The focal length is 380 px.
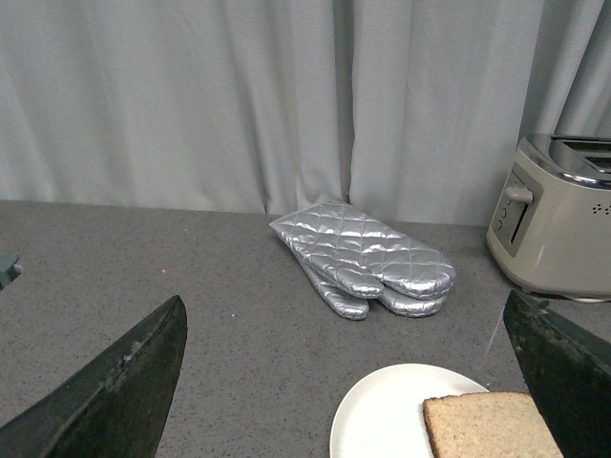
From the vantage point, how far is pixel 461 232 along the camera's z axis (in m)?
0.67

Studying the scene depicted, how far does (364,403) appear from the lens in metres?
0.38

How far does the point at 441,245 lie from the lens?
63.4 centimetres

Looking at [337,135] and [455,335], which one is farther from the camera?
[337,135]

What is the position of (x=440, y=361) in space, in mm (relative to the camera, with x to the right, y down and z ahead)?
(156, 146, 438)

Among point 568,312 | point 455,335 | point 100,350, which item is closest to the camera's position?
point 100,350

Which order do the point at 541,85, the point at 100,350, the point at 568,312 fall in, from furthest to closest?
the point at 541,85
the point at 568,312
the point at 100,350

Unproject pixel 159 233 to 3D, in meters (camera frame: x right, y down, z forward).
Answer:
(-0.244, -0.003, 0.639)

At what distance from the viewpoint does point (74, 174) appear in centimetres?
68.2

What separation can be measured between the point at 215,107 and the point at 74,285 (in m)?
0.33

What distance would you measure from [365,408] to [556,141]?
1.502 ft

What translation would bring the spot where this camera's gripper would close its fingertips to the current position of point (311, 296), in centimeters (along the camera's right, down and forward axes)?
(-0.1, 6.6, 42.1)

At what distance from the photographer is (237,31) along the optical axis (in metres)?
0.54

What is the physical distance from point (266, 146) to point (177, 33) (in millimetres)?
207

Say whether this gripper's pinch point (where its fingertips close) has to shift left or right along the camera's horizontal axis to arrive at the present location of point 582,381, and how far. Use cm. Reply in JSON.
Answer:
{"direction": "right", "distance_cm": 4.3}

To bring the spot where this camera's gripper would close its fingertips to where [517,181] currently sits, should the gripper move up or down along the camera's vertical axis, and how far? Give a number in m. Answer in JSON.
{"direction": "up", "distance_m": 0.091}

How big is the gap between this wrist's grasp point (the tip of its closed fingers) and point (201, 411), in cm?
33.3

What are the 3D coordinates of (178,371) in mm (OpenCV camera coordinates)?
(-31, 33, 92)

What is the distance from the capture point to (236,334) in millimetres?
459

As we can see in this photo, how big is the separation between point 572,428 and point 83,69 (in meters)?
0.71

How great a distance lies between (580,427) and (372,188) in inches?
23.05

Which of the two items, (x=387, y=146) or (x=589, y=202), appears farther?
(x=387, y=146)

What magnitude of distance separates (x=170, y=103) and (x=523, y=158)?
52.6cm

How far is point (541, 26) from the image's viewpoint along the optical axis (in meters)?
0.52

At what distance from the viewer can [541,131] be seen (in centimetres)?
58.4

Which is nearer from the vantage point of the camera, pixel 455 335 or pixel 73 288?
pixel 455 335

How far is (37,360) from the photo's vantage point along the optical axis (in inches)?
16.51
